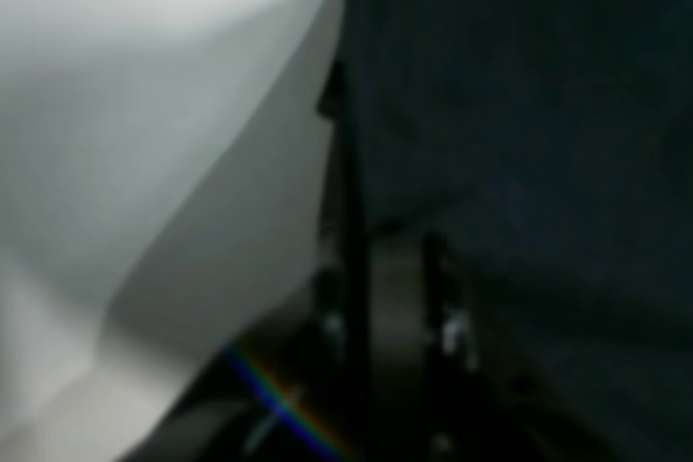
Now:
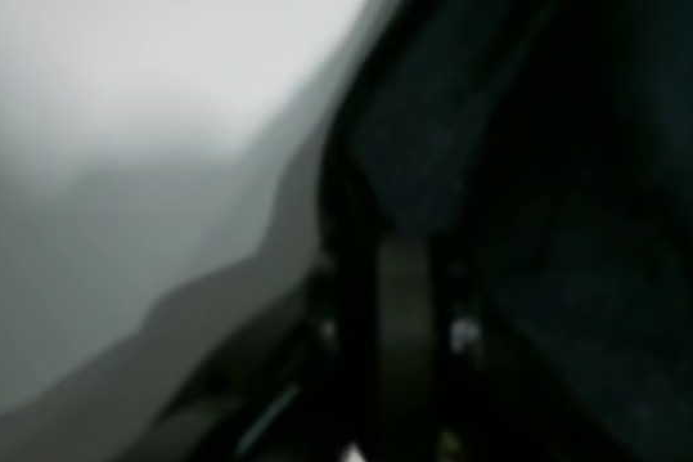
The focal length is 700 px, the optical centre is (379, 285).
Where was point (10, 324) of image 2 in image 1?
[9, 248]
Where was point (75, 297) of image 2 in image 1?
[47, 230]
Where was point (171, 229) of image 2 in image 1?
[105, 185]
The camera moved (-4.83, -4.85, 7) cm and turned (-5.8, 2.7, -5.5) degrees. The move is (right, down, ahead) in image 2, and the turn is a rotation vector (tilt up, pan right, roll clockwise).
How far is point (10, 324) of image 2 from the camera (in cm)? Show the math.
Same point in image 1: (9, 248)
Lens distortion: small
Without the rotation = (9, 248) rotated by (5.8, -2.7, 5.5) degrees = (-31, 136)
Parallax in y = 136 − 324 = -188 px
Pixels from centre = 136 − 285 = -149 px
Depth = (focal length × move down − pixels from centre × move ahead) ÷ parallax = (700 × (-4.85) − (-149) × 7) ÷ (-188) = (-3395 − (-1043)) ÷ (-188) = -2352 ÷ (-188) = 12.5 cm
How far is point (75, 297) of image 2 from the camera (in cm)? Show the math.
Same point in image 1: (47, 230)
Lens distortion: small
Without the rotation = (47, 230) rotated by (5.8, -2.7, 5.5) degrees = (11, 121)
Parallax in y = 121 − 297 = -176 px
Pixels from centre = 121 − 285 = -164 px
Depth = (focal length × move down − pixels from centre × move ahead) ÷ parallax = (700 × (-4.85) − (-164) × 7) ÷ (-176) = (-3395 − (-1148)) ÷ (-176) = -2247 ÷ (-176) = 12.8 cm
